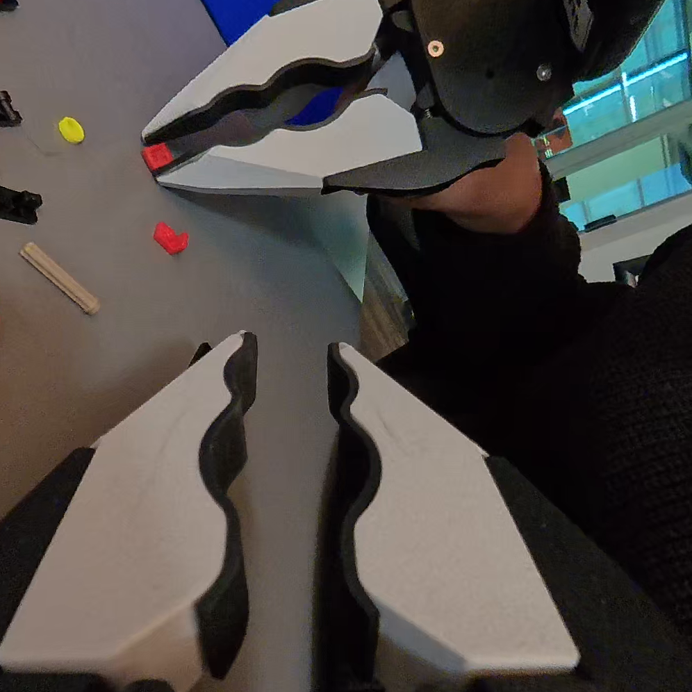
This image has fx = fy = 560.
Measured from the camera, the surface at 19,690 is 2.1 inches away.
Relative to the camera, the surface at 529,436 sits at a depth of 9.9 inches.
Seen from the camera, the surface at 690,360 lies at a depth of 8.5 inches.
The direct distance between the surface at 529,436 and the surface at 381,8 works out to 7.1 inches.
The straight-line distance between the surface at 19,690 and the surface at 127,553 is 0.8 inches.
